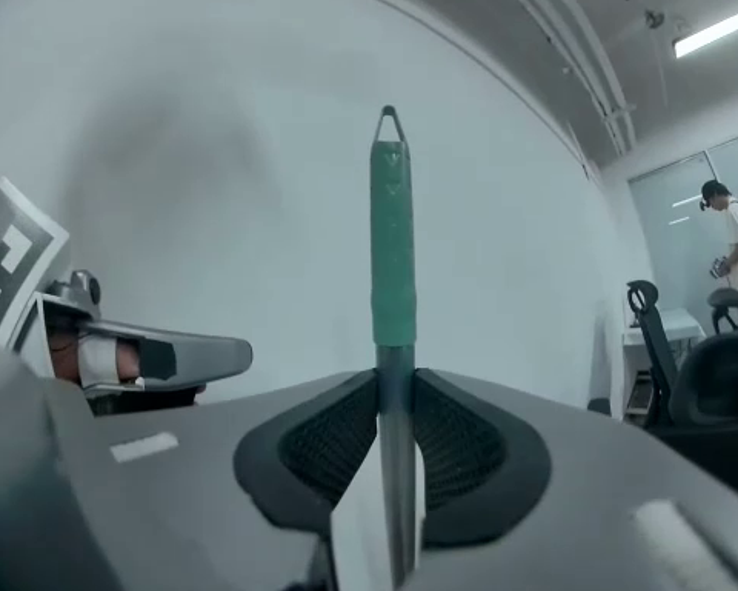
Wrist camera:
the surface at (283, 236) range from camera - 10.7 in.
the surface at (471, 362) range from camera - 14.8 in.
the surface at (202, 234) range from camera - 9.1 in.
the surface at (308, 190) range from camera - 11.3 in.
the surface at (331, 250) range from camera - 11.6 in.
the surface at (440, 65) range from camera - 18.7 in.
